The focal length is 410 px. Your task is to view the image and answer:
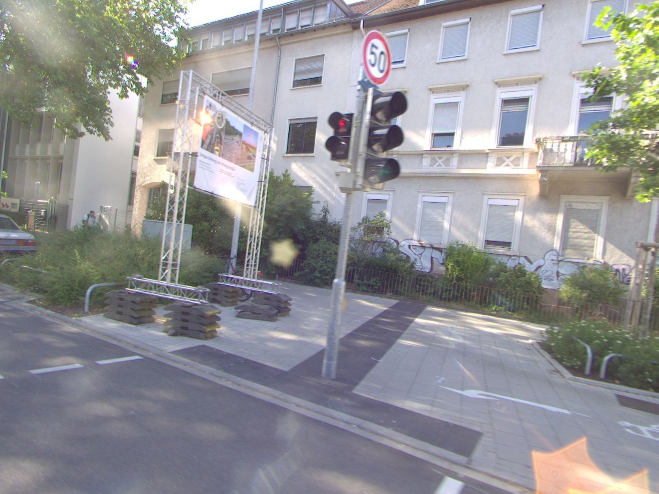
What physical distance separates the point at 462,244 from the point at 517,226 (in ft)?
6.64

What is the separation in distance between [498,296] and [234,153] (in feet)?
32.3

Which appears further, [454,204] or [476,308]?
[454,204]

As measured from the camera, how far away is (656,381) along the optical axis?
599 centimetres

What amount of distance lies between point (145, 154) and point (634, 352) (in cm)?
2713

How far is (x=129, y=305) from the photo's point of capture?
6581 millimetres

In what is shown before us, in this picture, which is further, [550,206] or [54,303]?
[550,206]

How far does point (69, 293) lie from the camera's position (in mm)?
7430

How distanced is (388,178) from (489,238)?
38.3 feet

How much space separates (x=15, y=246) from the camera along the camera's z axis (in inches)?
450

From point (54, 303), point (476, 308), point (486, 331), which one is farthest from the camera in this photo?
point (476, 308)

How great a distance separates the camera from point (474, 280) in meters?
13.5

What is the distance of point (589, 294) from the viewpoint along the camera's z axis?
1224 cm

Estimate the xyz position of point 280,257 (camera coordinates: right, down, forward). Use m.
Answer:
(-1.77, 0.38, 14.67)

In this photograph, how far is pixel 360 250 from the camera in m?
18.0

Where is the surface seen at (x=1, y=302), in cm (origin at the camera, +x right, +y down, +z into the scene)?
(-593, 97, 735)

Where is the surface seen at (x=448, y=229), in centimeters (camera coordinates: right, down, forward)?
(471, -65, 1612)

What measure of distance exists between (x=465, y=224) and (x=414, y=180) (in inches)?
111

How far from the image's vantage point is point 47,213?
1171 inches

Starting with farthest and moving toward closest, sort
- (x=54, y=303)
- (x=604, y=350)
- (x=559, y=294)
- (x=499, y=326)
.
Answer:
(x=559, y=294) → (x=499, y=326) → (x=54, y=303) → (x=604, y=350)

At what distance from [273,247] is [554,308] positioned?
393 inches

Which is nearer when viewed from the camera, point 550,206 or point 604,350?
point 604,350

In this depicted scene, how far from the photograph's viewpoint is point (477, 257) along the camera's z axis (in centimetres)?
1362
